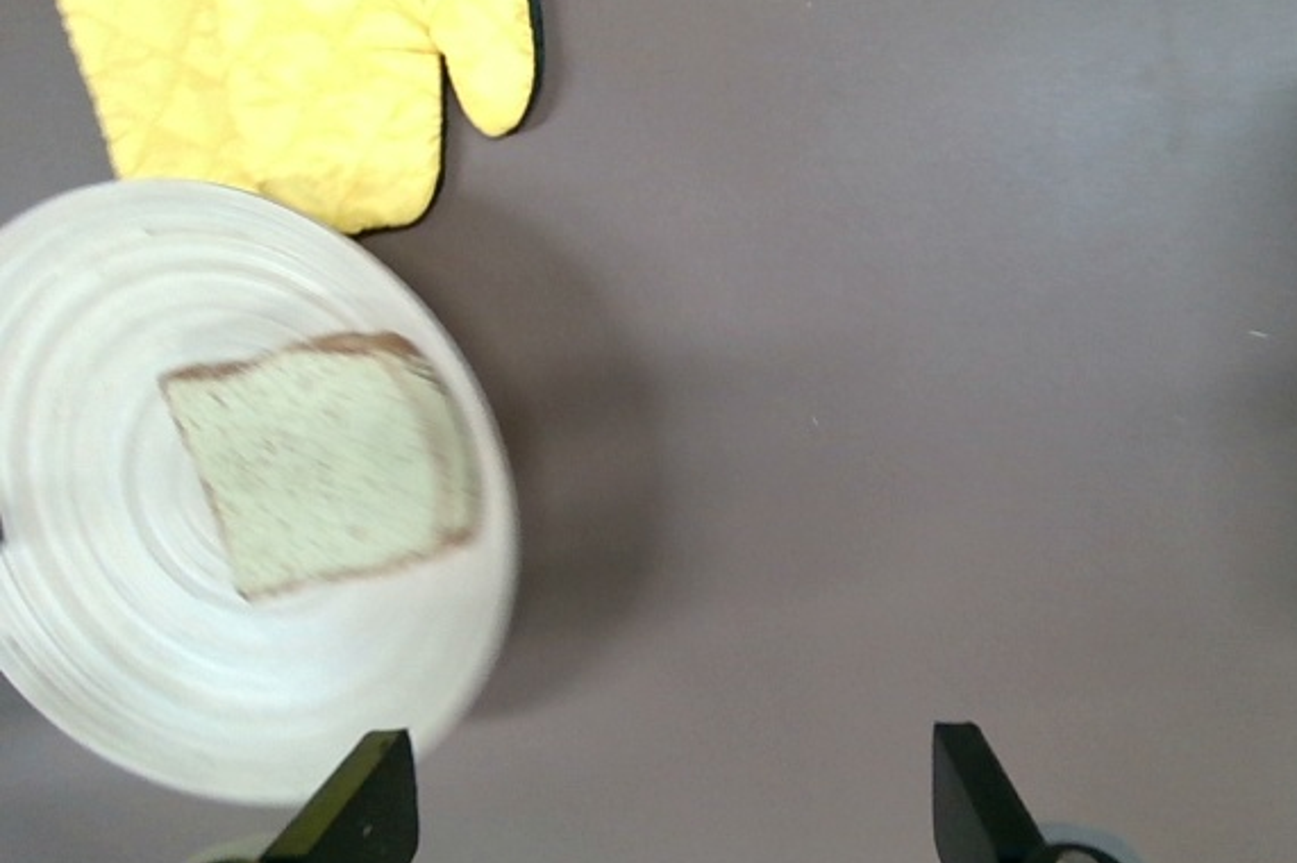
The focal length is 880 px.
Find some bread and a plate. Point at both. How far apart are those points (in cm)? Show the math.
Bread: pixel (330, 446), depth: about 43.9 cm
Plate: pixel (210, 691), depth: about 48.2 cm
Offset in the image plane: about 16.2 cm
Depth offset = 48.2 - 43.9 = 4.3 cm
Straight-line distance = sqrt(offset in the image plane^2 + depth offset^2) = sqrt(16.2^2 + 4.3^2) = 16.8 cm
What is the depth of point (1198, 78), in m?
0.388
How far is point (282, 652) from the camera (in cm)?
47.6
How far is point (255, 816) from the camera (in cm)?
54.1
